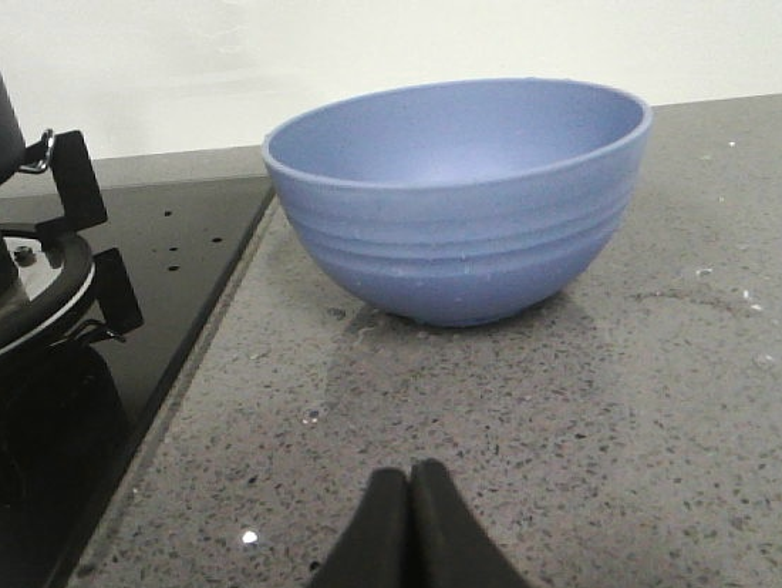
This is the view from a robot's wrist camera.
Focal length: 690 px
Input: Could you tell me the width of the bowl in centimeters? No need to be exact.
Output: Approximately 13 cm
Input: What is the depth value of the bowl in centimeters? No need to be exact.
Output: Approximately 21 cm
